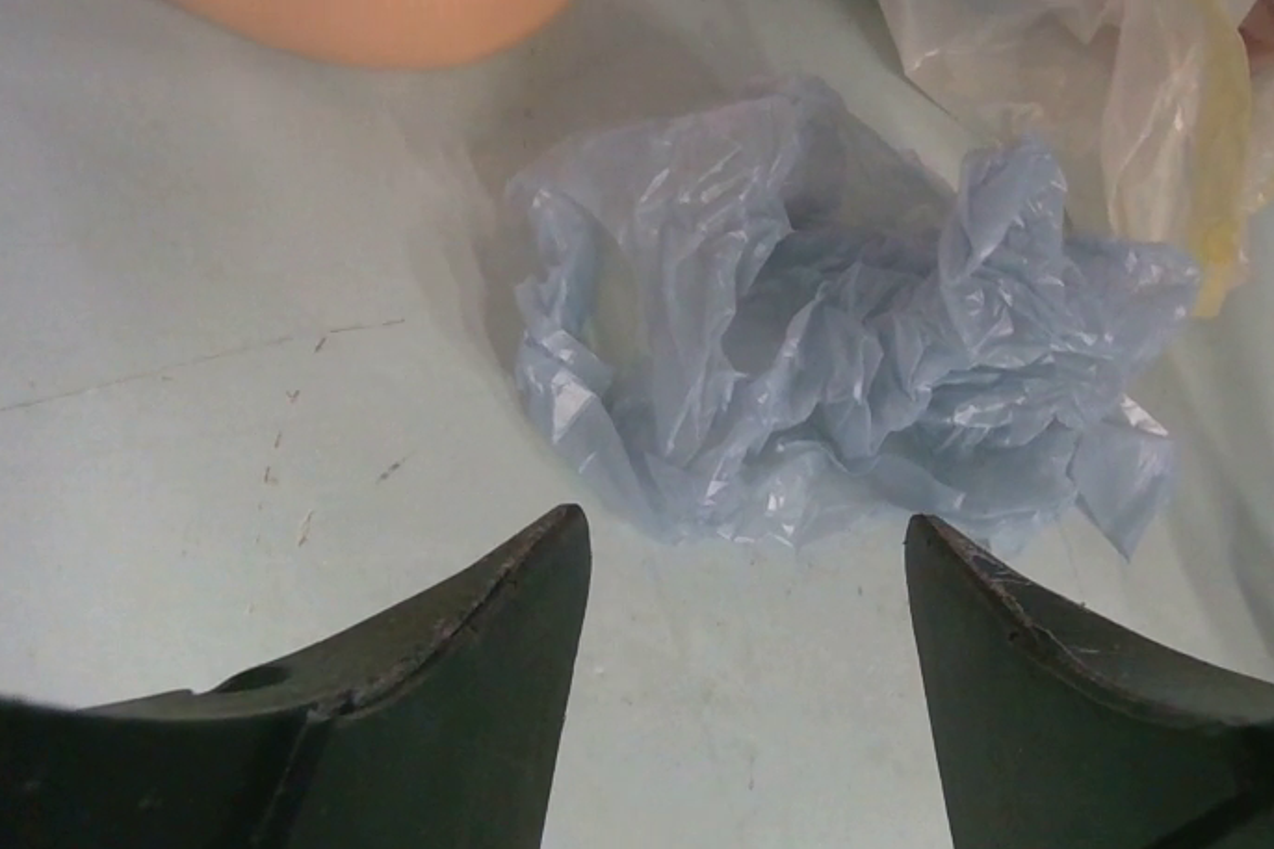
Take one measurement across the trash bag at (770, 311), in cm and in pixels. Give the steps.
Physical span ≈ 24.6 cm
Opposite edges: (516, 307), (1183, 320)
Apparent span = √((1183 - 516)² + (320 - 307)²) = 667 px
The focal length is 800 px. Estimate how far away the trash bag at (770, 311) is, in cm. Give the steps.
Depth = focal length × physical span / apparent span = 800 × 24.6 / 667 = 29.5 cm
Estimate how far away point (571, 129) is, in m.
0.331
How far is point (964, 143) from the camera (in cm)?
45.9
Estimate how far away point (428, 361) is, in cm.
27.7
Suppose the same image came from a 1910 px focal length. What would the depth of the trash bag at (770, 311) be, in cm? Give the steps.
Depth = focal length × physical span / apparent span = 1910 × 24.6 / 667 = 70.4 cm
